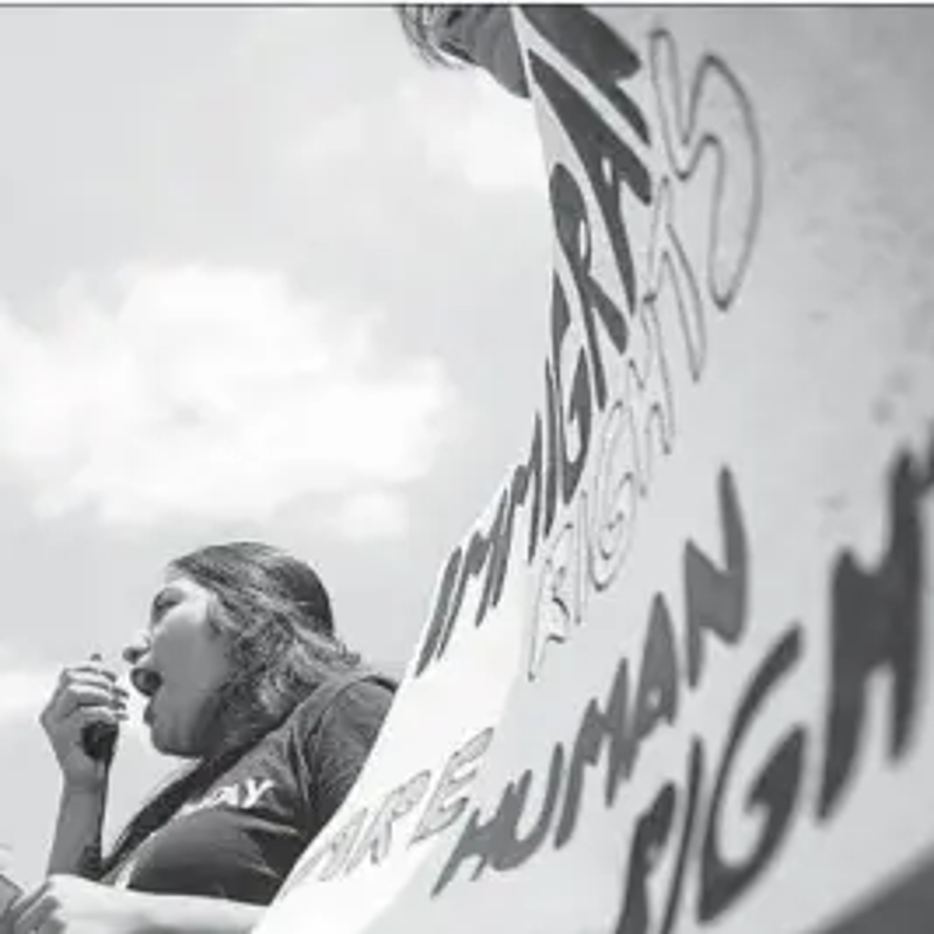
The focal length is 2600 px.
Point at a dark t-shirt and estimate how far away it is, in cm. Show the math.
Pixel: (267, 799)
Edge pixels: (152, 893), (393, 683)
Size in the image = √((393 − 152)² + (893 − 683)²) = 320 px
Actual size ≈ 31.8 cm
Distance = focal length × actual size / size in the image = 2600 × 31.8 / 320 = 258.4 cm
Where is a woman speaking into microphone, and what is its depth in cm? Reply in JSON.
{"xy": [225, 788], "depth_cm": 262.5}
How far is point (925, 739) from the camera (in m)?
1.40
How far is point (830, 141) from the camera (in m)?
1.52
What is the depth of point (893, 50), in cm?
150.2
